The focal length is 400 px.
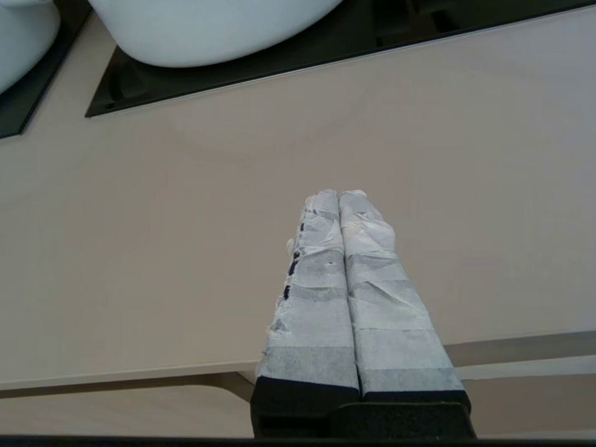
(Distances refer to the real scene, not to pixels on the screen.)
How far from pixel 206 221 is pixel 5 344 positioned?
0.570 ft

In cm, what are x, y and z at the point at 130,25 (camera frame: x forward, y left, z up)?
(40.3, 16.7, 19.6)

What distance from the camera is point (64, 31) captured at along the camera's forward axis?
0.548 metres

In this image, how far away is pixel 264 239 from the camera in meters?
0.295

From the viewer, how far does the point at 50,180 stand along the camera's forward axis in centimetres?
39.8

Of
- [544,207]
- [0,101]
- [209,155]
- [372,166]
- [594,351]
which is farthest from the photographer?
[0,101]

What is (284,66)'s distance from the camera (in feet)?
1.310

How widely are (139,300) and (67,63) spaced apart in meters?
0.391

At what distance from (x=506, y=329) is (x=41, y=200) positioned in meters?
0.404

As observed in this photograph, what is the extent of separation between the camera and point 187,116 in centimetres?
39.9

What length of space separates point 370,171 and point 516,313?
14.0cm

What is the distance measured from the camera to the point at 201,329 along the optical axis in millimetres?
267

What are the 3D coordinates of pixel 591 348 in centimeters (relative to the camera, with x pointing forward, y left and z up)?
(20.9, -15.6, -6.7)

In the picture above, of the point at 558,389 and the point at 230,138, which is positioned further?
the point at 230,138

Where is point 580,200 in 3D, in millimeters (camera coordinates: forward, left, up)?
(249, -178, 14)

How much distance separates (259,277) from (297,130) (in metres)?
0.141

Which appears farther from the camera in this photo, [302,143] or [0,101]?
[0,101]

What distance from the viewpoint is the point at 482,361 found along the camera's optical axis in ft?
0.726

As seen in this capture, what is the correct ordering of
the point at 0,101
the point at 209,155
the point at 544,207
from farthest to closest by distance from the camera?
the point at 0,101, the point at 209,155, the point at 544,207

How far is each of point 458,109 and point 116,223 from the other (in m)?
0.295

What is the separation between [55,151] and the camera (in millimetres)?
424

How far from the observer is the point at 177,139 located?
0.383 metres

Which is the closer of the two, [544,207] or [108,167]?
[544,207]
